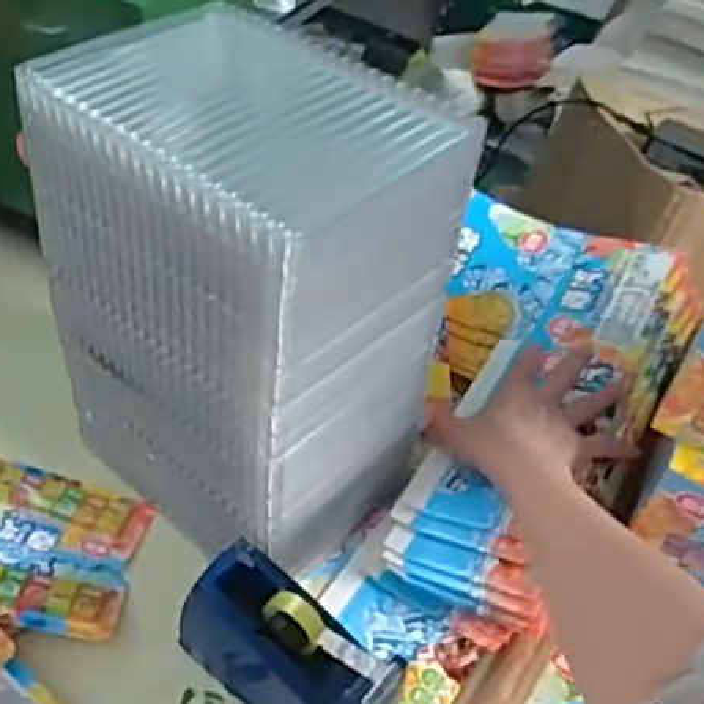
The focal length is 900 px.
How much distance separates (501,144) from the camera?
2119 mm

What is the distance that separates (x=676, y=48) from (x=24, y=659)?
5.922 feet

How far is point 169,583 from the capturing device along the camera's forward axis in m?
0.59

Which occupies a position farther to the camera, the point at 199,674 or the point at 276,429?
the point at 199,674

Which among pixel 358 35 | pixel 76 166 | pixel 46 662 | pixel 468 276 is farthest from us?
pixel 358 35

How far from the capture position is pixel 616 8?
6.845ft

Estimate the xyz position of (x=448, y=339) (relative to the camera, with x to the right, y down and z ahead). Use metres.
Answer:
(0.077, -0.009, 0.750)

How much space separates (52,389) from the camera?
69.7cm

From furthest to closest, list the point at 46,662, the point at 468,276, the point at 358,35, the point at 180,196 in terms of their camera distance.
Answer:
the point at 358,35
the point at 468,276
the point at 46,662
the point at 180,196

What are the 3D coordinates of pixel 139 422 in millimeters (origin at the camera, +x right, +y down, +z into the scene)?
(-138, 46, 566)

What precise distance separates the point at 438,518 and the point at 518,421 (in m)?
0.09

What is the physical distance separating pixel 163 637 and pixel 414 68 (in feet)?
6.23

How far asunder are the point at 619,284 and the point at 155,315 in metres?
0.44

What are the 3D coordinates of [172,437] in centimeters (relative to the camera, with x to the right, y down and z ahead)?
(-11.1, 5.2, 54.0)

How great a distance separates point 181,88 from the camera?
471 mm

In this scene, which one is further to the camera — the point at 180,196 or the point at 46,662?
the point at 46,662

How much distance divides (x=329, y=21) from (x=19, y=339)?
1.85 metres

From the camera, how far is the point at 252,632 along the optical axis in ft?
1.65

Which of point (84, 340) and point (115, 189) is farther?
point (84, 340)

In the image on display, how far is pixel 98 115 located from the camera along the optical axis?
443mm

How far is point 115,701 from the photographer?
20.93 inches

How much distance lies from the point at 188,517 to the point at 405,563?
14.9cm

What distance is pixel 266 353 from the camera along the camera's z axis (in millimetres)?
429
